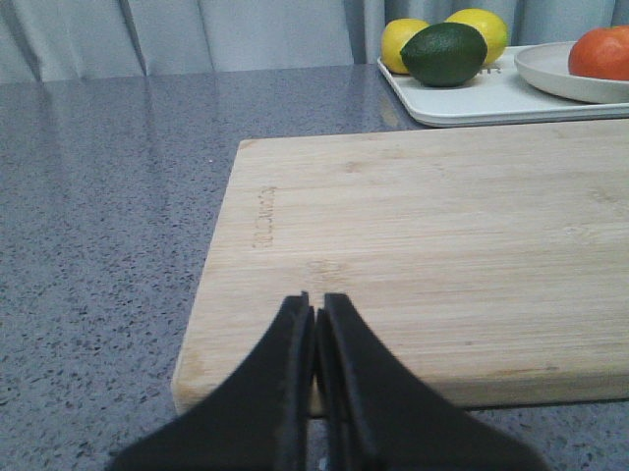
### What's the z-distance of the spot at column 48, row 431 from the camera?
166 mm

### The spot at column 400, row 132 or the spot at column 346, row 304, farther from camera?
The spot at column 400, row 132

### Has the spot at column 121, row 316 got more than 100 mm of space between it and the camera? (Y/N)
Y

### The spot at column 559, row 323 is less than 320 mm from camera, true? (Y/N)
Y

### what depth is the spot at column 300, row 340 at
93 mm

